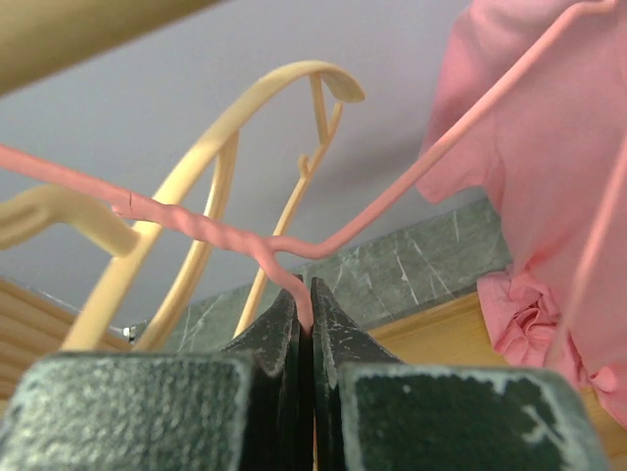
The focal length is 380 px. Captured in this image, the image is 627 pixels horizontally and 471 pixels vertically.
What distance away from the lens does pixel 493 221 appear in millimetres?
635

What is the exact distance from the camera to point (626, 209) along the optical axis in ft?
0.86

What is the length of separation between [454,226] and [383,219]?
122 millimetres

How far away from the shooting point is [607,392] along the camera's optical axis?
0.41m

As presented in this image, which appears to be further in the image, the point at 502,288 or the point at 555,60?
the point at 502,288

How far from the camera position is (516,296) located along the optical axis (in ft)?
1.66

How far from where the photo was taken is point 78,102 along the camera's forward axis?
1.307 ft

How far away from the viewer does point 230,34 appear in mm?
377

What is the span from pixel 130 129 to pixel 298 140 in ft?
0.65

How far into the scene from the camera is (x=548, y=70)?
0.26m

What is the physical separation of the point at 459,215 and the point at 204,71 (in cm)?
47.1

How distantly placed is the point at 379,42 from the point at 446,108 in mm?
112

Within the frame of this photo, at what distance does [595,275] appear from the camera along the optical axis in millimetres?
339

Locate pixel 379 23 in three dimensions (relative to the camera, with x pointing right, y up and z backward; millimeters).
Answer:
(70, 225, -398)

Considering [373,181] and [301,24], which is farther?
[373,181]

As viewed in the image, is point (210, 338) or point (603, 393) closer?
point (603, 393)

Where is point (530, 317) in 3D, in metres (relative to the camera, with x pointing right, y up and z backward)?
(0.286, -0.104, -0.499)

